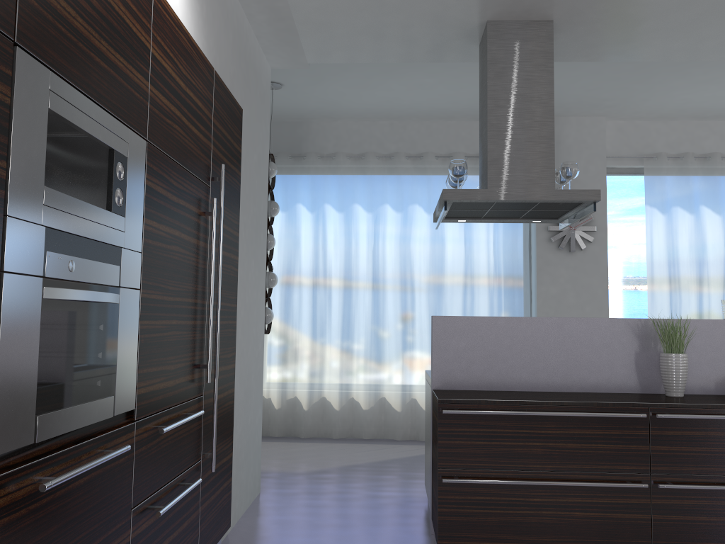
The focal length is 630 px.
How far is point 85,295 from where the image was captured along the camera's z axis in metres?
1.77

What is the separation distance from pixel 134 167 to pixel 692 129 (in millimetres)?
6550

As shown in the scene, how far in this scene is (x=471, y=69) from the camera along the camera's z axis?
18.3 ft

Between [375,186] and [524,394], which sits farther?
[375,186]

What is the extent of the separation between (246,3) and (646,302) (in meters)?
5.26

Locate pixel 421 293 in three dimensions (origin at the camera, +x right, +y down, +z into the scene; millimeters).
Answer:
(639, 234, 6790)

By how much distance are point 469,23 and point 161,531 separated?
343cm

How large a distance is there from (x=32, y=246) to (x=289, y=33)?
3.14 meters

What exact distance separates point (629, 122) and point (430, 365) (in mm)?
3459

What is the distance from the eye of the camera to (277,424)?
6.71 metres

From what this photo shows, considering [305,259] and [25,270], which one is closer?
[25,270]

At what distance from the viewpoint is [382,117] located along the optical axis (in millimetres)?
6899

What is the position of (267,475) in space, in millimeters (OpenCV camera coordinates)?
(-769, 1655, 5106)

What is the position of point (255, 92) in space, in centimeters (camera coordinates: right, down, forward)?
(-74, -123, 431)

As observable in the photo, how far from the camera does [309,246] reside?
6.87 m

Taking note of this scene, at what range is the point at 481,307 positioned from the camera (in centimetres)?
676

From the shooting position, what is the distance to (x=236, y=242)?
3578 mm

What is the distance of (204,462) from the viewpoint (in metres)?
3.02

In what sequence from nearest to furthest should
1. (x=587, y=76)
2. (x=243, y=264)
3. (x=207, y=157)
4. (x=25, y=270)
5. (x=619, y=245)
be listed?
(x=25, y=270) < (x=207, y=157) < (x=243, y=264) < (x=587, y=76) < (x=619, y=245)

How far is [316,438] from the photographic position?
265 inches

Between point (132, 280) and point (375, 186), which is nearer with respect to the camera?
point (132, 280)

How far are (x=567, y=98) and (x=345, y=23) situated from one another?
3.04 meters

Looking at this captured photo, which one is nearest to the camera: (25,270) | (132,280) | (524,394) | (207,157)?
(25,270)
